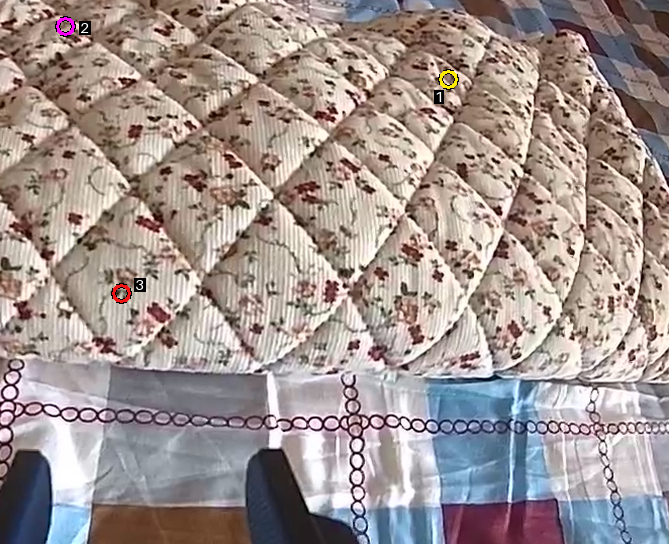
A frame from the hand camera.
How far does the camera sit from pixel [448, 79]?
around 36.0 cm

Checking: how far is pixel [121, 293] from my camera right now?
around 22.0 cm

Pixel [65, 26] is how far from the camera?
around 29.6 cm

